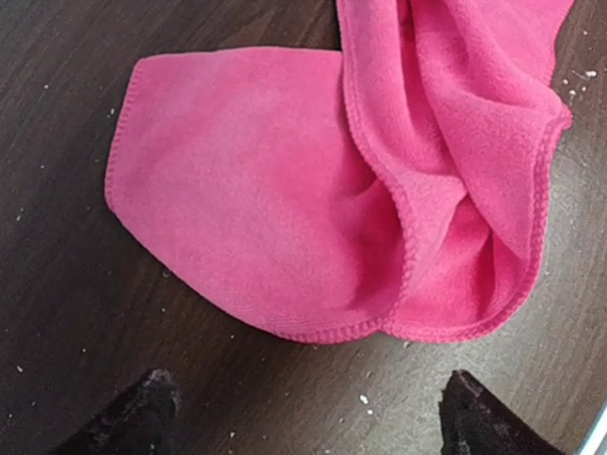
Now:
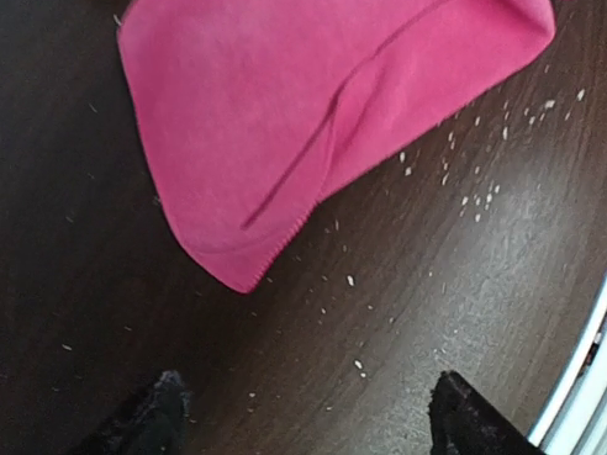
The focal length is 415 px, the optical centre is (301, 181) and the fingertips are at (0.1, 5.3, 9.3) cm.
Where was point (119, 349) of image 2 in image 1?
[74, 371]
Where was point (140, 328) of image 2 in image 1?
[97, 349]
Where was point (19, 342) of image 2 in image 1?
out of view
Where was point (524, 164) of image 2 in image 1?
[568, 144]
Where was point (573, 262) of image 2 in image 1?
out of view
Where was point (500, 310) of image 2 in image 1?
[538, 329]
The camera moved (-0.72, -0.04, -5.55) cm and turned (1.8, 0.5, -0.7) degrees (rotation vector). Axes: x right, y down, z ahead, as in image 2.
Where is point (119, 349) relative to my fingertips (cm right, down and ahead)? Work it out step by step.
Match in image 1: (74, 371)
Lens distortion: too large to triangulate
Depth ≈ 23.5 cm
Right of the camera ≈ -11.7 cm
Down from the camera ≈ 10.8 cm
Offset = (right, down, depth) - fingertips = (-11.7, 10.8, 23.5) - (0.1, 5.3, 9.3) = (-11.8, 5.5, 14.2) cm
Between the fingers? no
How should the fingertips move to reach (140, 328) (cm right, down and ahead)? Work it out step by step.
Match in image 1: (97, 349)
Lens distortion: too large to triangulate
Depth ≈ 23.8 cm
Right of the camera ≈ -10.2 cm
Down from the camera ≈ 9.3 cm
Offset = (right, down, depth) - fingertips = (-10.2, 9.3, 23.8) - (0.1, 5.3, 9.3) = (-10.3, 4.0, 14.5) cm
Between the fingers? no
